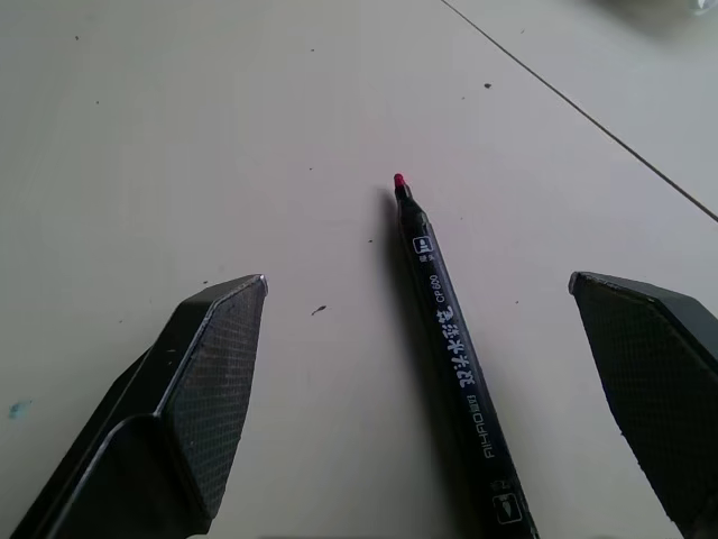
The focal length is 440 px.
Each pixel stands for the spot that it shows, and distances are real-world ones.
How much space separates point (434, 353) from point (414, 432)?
0.068ft

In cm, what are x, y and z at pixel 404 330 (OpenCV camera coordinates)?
(1.5, 1.7, 12.6)

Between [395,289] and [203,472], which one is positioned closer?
[203,472]

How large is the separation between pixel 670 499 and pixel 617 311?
0.102 ft

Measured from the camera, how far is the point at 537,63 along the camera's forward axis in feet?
0.70

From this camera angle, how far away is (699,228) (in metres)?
0.15

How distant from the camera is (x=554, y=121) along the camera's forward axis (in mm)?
186

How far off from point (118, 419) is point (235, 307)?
0.03 m

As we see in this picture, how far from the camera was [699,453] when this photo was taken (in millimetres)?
64

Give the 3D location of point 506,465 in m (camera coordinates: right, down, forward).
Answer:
(0.034, 0.044, 0.098)

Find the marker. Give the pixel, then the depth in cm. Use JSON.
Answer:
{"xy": [454, 358], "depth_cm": 11.2}

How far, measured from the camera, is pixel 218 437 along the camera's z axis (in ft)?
0.24

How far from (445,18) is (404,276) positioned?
6.58 inches

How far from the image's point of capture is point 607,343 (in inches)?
3.39

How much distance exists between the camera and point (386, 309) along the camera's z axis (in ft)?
0.43

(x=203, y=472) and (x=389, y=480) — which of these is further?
(x=389, y=480)

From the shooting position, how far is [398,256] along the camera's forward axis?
0.14 meters

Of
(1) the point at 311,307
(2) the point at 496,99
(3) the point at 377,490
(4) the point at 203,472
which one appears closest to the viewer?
(4) the point at 203,472
